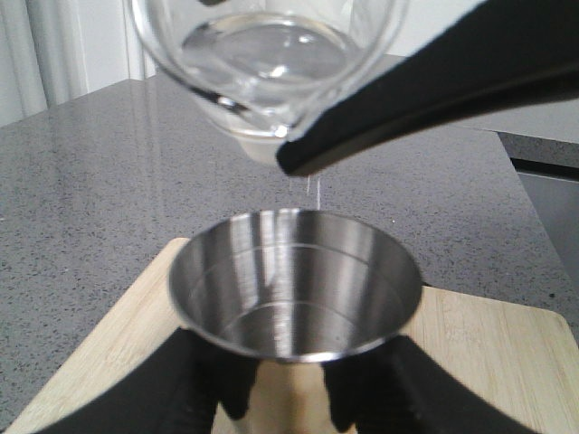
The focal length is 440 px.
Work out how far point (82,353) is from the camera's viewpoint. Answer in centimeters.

roughly 23.7 centimeters

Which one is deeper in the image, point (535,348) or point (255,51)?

point (535,348)

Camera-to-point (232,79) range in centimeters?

roughly 8.8 centimeters

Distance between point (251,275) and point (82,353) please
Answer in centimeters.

roughly 17.4 centimeters

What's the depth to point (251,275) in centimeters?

roughly 10.9 centimeters

